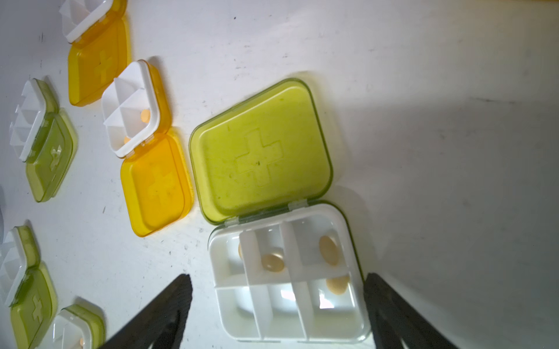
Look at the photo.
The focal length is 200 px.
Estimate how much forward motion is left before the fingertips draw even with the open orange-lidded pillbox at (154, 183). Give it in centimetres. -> about 9.1 centimetres
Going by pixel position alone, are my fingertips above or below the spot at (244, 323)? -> above
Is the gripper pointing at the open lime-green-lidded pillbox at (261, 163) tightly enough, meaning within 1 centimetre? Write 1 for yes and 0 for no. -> 0
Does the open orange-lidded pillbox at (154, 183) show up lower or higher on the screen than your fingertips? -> higher
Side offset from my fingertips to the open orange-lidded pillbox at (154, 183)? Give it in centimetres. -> left: 11.3 centimetres
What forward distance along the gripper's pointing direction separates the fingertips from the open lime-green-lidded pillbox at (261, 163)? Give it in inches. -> about 2.5 inches
